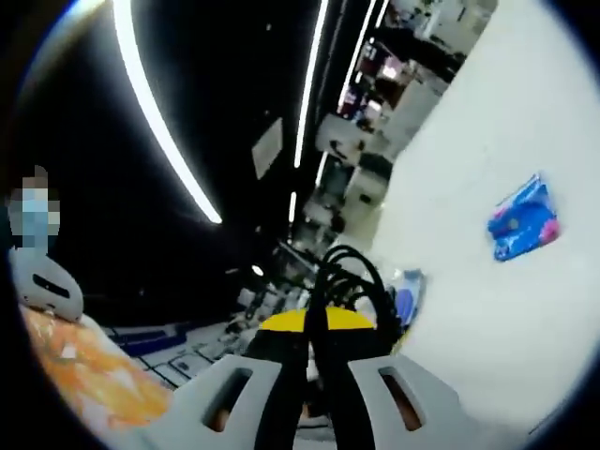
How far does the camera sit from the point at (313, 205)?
About 5.78 metres.
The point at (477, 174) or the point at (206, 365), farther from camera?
The point at (206, 365).
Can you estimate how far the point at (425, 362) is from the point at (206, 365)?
About 2.91 metres.
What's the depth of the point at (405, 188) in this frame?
About 0.81 metres.
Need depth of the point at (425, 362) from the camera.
About 0.24 metres.
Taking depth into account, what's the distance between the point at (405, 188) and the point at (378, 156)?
About 3.02 metres.
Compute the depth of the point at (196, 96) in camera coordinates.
About 1.85 metres.
